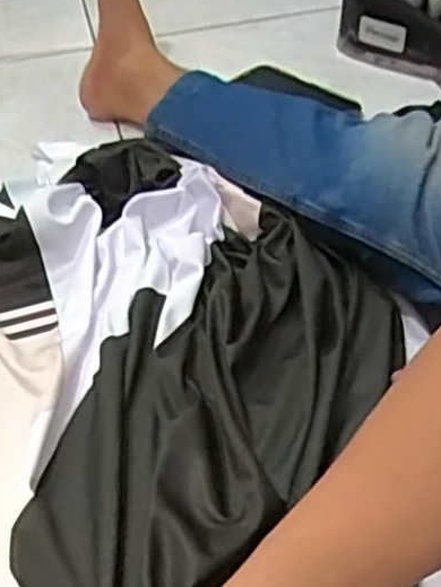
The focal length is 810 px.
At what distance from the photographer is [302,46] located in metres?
1.074

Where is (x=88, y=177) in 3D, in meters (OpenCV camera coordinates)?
(-0.131, -0.116, 0.810)

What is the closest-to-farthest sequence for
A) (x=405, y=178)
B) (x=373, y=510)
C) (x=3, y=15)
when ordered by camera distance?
(x=373, y=510)
(x=405, y=178)
(x=3, y=15)

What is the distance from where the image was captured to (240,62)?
3.467 feet

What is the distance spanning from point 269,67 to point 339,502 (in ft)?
2.485

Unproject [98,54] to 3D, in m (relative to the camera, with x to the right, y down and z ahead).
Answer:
(-0.138, -0.271, 0.919)

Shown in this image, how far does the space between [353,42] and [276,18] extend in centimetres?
16.0

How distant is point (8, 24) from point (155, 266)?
663mm

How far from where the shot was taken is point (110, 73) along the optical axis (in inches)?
36.62

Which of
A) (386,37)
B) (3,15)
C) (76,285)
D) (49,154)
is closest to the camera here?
(76,285)

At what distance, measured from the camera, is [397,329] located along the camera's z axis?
0.665 meters

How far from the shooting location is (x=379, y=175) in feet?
2.190

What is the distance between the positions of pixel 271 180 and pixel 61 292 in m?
0.223

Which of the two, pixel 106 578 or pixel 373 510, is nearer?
pixel 373 510

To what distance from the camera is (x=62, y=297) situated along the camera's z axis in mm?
749

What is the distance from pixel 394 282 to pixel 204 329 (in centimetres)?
16.3

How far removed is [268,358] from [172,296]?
102 mm

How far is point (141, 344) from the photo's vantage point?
68.8 centimetres

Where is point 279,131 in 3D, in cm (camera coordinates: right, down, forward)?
(5.7, -15.7, 78.5)

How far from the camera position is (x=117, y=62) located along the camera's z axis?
92.5 cm

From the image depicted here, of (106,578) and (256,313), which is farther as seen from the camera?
(256,313)

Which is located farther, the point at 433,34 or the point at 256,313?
the point at 433,34

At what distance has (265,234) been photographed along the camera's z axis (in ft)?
2.485
